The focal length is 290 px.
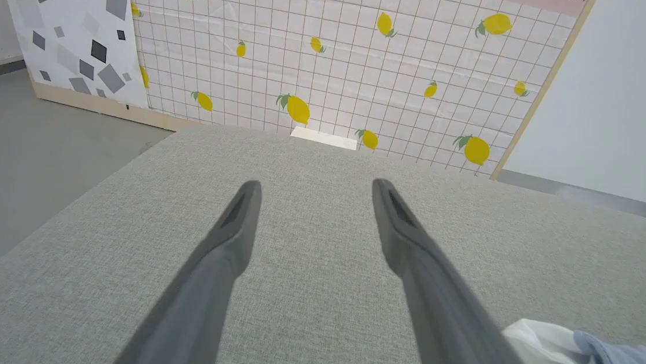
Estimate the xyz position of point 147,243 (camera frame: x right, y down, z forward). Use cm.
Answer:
(-15.8, 5.6, 24.6)

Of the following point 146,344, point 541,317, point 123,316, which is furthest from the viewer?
point 541,317

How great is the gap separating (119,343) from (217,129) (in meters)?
0.346

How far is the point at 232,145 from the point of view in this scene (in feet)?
1.365

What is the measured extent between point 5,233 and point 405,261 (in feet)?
3.217

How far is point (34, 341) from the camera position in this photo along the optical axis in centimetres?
16.9

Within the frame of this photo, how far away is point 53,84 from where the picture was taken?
104.1cm

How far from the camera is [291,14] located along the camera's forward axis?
783 mm

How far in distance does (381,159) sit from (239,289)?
0.968 ft

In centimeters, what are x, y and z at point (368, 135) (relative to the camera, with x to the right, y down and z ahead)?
(15.4, -15.8, 96.1)

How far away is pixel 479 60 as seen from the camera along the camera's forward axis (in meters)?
0.786

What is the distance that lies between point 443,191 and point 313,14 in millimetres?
646

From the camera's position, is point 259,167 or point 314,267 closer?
point 314,267

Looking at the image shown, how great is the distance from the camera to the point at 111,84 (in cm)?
99.7

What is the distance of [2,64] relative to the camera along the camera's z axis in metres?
1.214

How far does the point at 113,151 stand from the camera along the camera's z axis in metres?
0.946

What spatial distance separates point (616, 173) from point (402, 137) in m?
0.876

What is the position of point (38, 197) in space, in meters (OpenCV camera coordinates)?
(-0.813, 0.046, 0.732)

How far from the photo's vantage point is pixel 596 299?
277 millimetres

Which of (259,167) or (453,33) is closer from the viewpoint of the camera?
(259,167)

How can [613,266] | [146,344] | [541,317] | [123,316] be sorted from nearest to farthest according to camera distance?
[146,344]
[123,316]
[541,317]
[613,266]

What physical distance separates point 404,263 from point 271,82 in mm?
914

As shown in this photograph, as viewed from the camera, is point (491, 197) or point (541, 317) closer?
point (541, 317)
